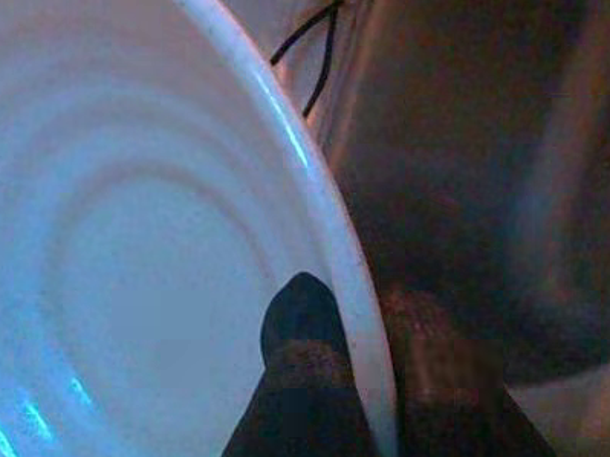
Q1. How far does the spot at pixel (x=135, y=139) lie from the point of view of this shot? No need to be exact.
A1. 13 centimetres

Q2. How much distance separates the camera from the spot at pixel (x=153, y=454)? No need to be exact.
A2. 15 centimetres

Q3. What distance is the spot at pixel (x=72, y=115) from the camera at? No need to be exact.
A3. 13 centimetres

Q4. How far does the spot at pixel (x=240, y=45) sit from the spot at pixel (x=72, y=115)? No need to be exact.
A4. 7 centimetres

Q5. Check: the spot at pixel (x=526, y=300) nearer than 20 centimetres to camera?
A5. nope

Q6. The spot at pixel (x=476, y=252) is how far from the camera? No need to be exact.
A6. 43 centimetres

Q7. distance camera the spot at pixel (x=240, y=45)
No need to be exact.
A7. 7 centimetres

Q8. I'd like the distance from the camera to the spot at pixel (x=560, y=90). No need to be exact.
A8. 45 centimetres

